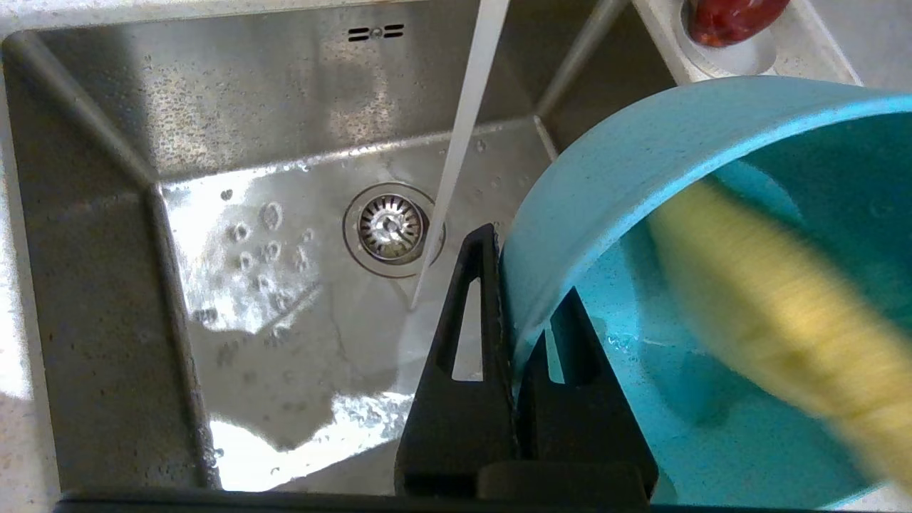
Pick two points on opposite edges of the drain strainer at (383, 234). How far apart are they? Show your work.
True span ≈ 10.9 cm
Edge pixels: (376, 273), (394, 183)
Span in pixels = √((394 - 376)² + (273 - 183)²) = 92 px
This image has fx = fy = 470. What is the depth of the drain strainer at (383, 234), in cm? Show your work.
Depth = focal length · true span / span in pixels = 470 · 10.9 / 92 = 55.7 cm
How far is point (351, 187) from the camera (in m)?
0.528
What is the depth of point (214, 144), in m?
0.452
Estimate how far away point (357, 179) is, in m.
0.532
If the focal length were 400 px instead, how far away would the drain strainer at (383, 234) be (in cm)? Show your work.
Depth = focal length · true span / span in pixels = 400 · 10.9 / 92 = 47.4 cm
